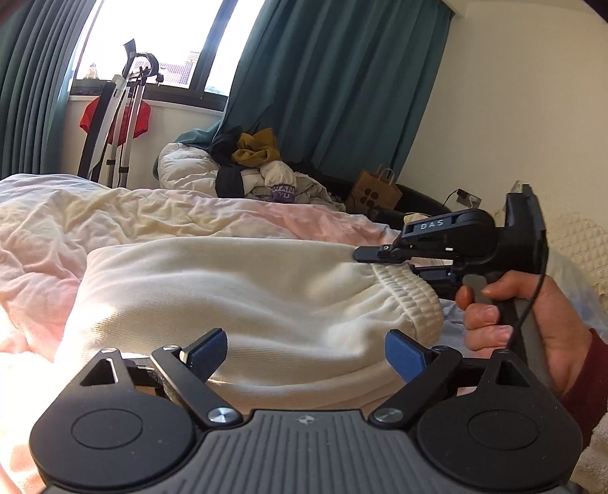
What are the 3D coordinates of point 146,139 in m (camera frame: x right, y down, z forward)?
(-0.884, -0.690, 1.267)

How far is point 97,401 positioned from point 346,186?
6.275ft

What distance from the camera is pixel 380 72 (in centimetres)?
159.1

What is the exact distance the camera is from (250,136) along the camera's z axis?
1209 mm

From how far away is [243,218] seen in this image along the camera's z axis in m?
0.545

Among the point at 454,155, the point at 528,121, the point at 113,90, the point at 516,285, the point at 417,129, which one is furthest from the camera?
the point at 417,129

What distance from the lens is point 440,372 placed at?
0.079 meters

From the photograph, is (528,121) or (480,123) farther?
(480,123)

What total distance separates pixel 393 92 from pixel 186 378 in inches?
86.42

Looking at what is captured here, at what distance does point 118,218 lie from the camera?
15.79 inches

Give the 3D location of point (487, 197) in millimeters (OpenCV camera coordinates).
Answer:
(1088, -408, 1427)

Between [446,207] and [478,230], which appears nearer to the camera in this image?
[478,230]

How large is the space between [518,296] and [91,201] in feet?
1.993

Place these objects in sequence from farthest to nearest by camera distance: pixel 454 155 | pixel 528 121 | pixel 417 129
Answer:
1. pixel 417 129
2. pixel 454 155
3. pixel 528 121

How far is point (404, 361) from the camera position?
0.375ft

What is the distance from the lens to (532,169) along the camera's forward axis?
3.750 ft

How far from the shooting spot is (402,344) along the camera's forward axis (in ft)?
0.388

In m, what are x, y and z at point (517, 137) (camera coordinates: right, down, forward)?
(1.242, -0.752, 1.202)

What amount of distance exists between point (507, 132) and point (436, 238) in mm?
1684

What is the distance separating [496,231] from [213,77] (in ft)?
5.804

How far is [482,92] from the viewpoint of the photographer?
1371 millimetres

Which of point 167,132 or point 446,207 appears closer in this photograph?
point 167,132

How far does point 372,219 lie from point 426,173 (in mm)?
910
